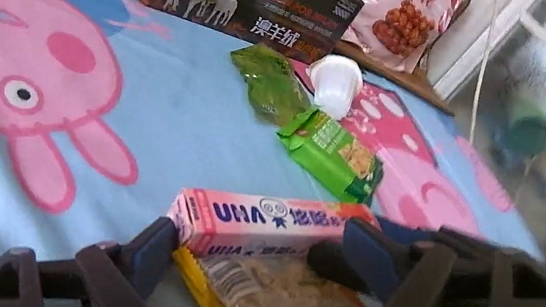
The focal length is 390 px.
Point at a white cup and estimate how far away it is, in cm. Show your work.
Position in the image: (335, 83)
Edges: (310, 65), (355, 98)
Apparent size = √((355 - 310)² + (98 - 65)²) = 56 px
Physical size ≈ 4.6 cm
Distance = focal length × physical size / apparent size = 390 × 4.6 / 56 = 32.0 cm
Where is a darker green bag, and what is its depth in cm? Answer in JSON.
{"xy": [270, 85], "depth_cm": 28.4}
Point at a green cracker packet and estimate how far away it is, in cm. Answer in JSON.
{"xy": [329, 154], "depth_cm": 24.4}
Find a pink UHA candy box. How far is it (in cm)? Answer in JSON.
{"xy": [262, 229], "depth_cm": 14.9}
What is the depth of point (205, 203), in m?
0.144
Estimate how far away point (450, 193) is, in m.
0.365
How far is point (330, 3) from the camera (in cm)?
34.2
